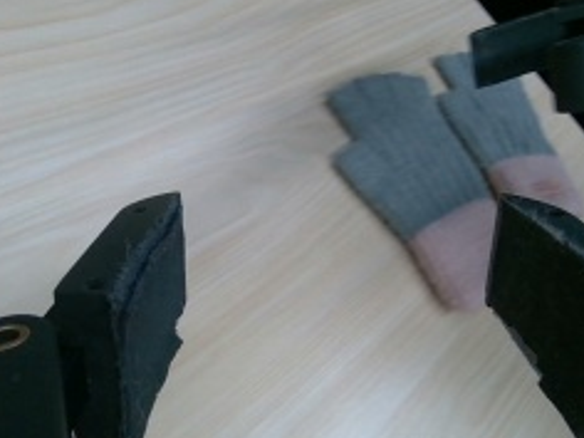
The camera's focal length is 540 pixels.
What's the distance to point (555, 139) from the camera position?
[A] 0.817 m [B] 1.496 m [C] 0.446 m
C
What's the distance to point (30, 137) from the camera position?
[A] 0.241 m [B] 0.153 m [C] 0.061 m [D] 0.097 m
A
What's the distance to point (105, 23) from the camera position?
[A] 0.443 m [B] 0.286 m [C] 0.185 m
B
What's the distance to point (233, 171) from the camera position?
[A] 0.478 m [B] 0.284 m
B
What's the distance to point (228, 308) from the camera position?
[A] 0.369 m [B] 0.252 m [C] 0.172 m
B
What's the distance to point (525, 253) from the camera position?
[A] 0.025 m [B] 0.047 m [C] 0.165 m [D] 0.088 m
D
